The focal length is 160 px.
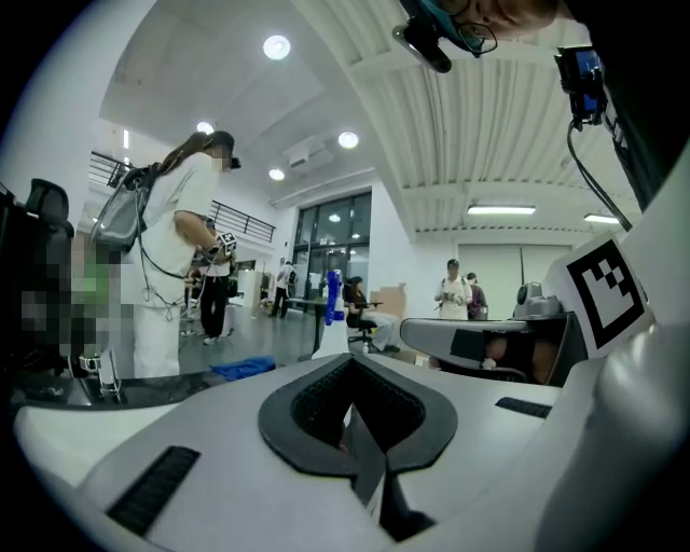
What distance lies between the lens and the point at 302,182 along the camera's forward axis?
5.830 m

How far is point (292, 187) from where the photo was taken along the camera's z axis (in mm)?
6037

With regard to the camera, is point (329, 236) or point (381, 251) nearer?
point (381, 251)

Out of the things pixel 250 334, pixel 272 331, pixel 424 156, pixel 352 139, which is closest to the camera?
pixel 424 156

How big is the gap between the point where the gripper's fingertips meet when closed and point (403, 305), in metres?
4.234

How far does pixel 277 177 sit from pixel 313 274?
3857 millimetres

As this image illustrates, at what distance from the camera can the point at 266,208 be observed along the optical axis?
6.377m

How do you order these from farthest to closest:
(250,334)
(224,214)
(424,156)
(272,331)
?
(224,214)
(272,331)
(250,334)
(424,156)

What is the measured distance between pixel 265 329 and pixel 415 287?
3649mm

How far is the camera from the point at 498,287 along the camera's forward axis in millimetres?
3194

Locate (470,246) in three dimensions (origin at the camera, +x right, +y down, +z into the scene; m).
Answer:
(3.152, -0.727, 3.616)

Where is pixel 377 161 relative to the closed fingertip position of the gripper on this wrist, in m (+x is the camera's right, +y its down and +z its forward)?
(0.332, -1.371, 1.548)

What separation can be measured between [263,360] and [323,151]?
581.2 cm

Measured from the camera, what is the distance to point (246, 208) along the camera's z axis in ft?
18.291

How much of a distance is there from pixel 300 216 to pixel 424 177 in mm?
5779

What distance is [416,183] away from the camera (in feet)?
7.431

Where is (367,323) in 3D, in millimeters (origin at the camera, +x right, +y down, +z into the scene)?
(269, 718, 2292)

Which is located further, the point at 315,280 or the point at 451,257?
the point at 315,280

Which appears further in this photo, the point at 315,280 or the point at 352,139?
the point at 315,280

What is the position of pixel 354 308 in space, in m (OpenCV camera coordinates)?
(0.086, 0.523, 2.434)

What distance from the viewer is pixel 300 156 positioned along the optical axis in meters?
4.230

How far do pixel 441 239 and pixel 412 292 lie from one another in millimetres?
1593

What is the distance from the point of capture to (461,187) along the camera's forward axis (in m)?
2.008

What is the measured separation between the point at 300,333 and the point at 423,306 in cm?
296.7

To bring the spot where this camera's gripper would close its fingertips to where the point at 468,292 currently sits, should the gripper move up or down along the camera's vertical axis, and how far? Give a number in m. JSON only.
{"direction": "down", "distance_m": 0.195}

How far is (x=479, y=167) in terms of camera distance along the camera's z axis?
1613mm

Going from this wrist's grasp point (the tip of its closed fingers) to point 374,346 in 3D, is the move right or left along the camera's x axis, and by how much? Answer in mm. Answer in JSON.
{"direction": "right", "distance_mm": 361}
